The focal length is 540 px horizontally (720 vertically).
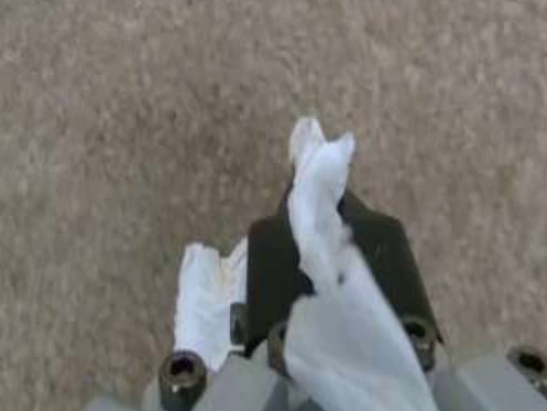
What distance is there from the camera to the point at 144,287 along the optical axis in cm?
13.8

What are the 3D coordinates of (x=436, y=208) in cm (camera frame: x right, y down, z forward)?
(4.4, 0.1, 14.5)

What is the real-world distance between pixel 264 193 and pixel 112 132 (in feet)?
0.138

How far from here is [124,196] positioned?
0.141 metres

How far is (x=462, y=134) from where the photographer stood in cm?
14.7

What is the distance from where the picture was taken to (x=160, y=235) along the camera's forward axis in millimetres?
140

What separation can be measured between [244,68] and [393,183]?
0.046 meters

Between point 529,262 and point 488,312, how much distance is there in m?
0.016

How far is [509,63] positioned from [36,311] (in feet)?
0.447

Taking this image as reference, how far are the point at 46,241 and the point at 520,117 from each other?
130 mm

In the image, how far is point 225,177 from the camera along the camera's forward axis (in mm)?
142

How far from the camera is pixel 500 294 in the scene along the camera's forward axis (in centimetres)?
14.3

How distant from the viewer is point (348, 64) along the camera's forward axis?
0.147m

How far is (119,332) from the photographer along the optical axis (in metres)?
0.137

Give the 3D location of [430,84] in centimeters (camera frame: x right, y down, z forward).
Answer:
(4.3, -2.5, 14.7)

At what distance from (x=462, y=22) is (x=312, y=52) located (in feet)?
0.141

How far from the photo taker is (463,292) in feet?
0.468

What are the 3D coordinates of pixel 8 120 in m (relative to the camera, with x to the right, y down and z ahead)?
(-0.070, -0.017, 0.141)
